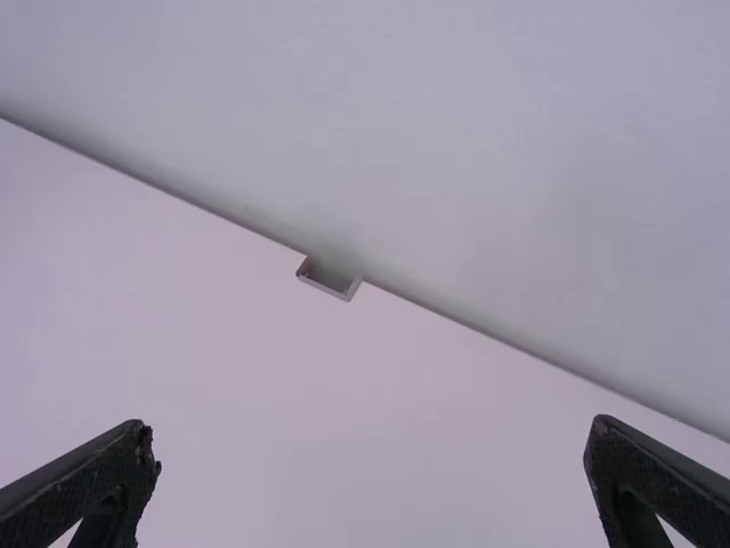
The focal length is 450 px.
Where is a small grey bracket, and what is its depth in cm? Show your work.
Pixel: (335, 284)
Edges: (298, 268), (356, 290)
Size in pixels = √((356 − 298)² + (290 − 268)²) = 62 px
Real size ≈ 6.8 cm
Distance = focal length × real size / size in pixels = 450 × 6.8 / 62 = 49.4 cm
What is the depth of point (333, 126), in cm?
36.9
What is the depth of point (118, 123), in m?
0.496
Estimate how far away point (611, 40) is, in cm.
24.3
